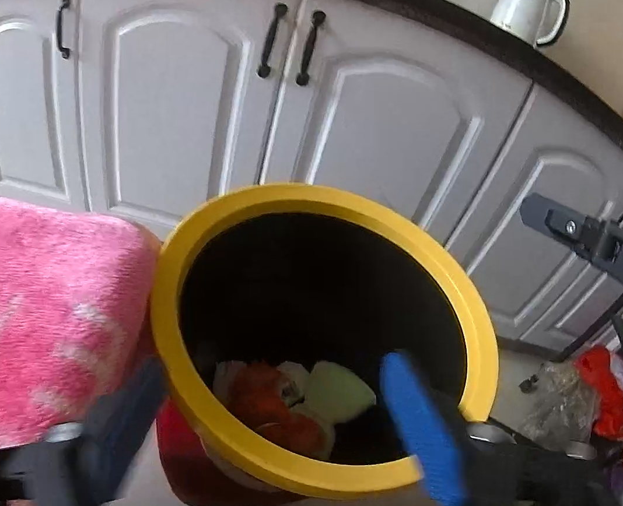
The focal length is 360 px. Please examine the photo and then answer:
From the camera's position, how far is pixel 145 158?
64.1 cm

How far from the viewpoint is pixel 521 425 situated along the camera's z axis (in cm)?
79.3

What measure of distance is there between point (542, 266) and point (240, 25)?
77.9cm

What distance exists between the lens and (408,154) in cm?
59.2

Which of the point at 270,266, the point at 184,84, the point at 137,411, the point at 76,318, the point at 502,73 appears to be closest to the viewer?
the point at 137,411

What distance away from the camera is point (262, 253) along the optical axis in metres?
0.347

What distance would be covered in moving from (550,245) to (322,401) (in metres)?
0.621

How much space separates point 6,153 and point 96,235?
0.825 m

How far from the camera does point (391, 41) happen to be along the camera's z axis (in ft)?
1.536

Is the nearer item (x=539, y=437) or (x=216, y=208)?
(x=216, y=208)

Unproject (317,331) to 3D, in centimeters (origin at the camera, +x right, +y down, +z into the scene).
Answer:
(0.7, 9.3, 42.4)

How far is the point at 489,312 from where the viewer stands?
32.64 inches

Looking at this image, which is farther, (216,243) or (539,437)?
(539,437)

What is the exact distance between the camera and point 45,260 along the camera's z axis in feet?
0.484

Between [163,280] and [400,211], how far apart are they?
0.532 metres

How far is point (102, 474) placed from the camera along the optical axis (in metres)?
0.060

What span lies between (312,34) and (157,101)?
0.299m

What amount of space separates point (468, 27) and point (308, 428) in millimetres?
576

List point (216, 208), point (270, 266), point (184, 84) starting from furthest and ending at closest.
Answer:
point (184, 84), point (270, 266), point (216, 208)

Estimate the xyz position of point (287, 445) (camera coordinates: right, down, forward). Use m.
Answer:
(-0.021, 0.194, 0.326)

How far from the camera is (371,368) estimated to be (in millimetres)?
406

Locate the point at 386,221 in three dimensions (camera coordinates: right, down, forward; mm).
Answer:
(74, -31, 348)

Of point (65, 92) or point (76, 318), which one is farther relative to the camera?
point (65, 92)
